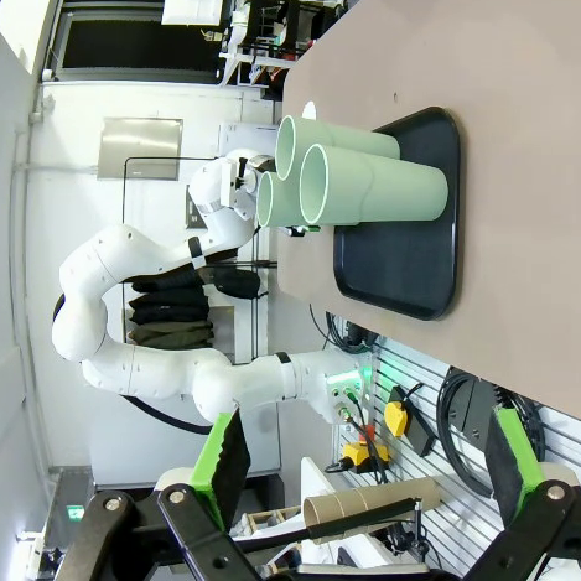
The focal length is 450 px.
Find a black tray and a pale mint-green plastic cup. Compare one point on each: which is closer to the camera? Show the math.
Black tray: pixel (395, 265), depth: about 63.3 cm
Pale mint-green plastic cup: pixel (348, 187), depth: about 44.9 cm
Comparison: 44.9 < 63.3
Closer: pale mint-green plastic cup
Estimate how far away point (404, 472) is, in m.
0.895
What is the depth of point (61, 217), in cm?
363.8
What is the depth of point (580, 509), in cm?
9.2
